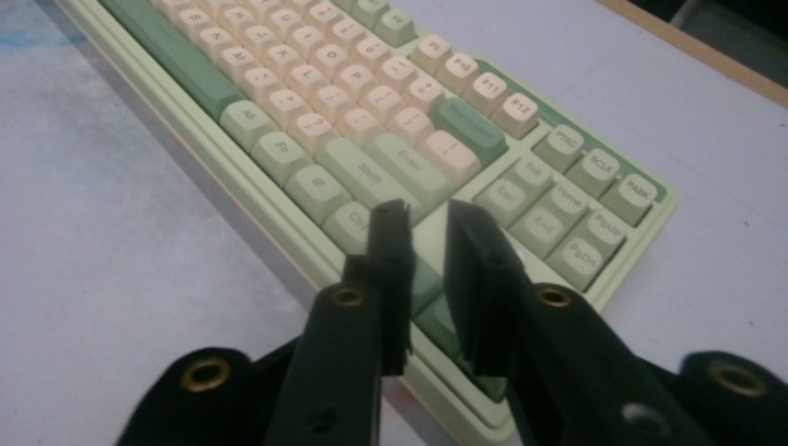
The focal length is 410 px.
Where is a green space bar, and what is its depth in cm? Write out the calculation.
Pixel: (196, 73)
Opposite edges: (159, 62), (184, 37)
Apparent size = √((184 - 159)² + (62 - 37)²) = 35 px
Actual size ≈ 1.7 cm
Depth = focal length · actual size / apparent size = 410 · 1.7 / 35 = 19.9 cm
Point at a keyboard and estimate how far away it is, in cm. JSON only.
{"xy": [337, 116], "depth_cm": 18.4}
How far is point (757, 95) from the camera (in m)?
0.328
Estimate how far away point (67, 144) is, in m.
0.182
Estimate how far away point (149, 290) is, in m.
0.152
